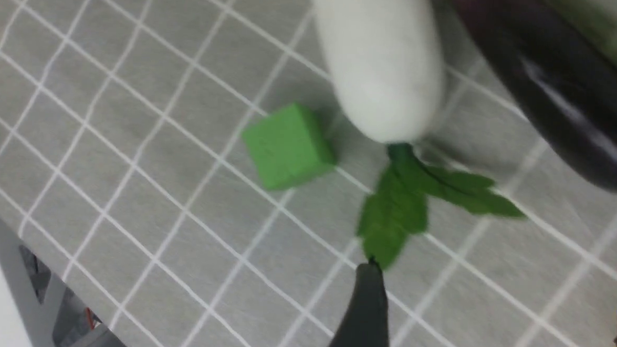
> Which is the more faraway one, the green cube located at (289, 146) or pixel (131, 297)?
pixel (131, 297)
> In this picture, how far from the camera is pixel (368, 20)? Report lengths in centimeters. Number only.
22.1
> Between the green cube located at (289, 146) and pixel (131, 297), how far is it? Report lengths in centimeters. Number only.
15.6
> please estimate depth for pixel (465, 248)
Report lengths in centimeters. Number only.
25.1
